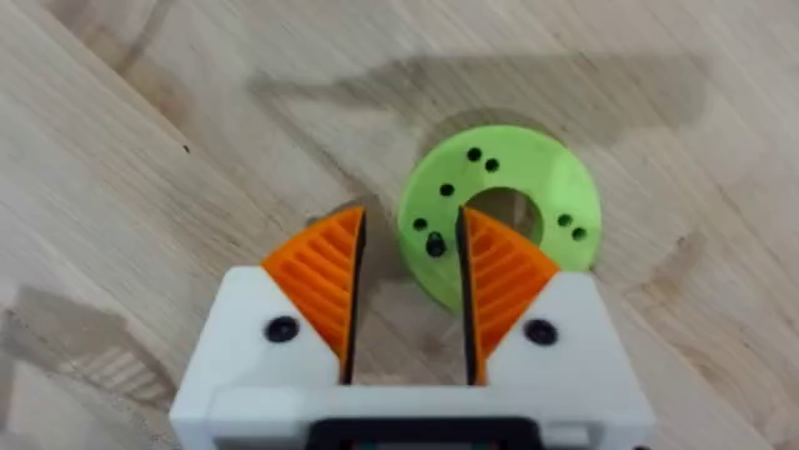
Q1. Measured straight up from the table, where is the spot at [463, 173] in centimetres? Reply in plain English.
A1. Measured up from the table, the spot at [463, 173] is at 3.6 centimetres.

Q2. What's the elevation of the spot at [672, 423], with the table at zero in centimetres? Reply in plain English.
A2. Measured up from the table, the spot at [672, 423] is at 0.0 centimetres.

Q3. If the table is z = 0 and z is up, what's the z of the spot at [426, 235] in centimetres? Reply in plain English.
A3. Measured up from the table, the spot at [426, 235] is at 3.5 centimetres.

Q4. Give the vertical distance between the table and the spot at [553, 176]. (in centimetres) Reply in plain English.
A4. Relative to the table, the height of the spot at [553, 176] is 3.5 centimetres.

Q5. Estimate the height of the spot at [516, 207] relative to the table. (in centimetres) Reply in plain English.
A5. Measured up from the table, the spot at [516, 207] is at 1.7 centimetres.

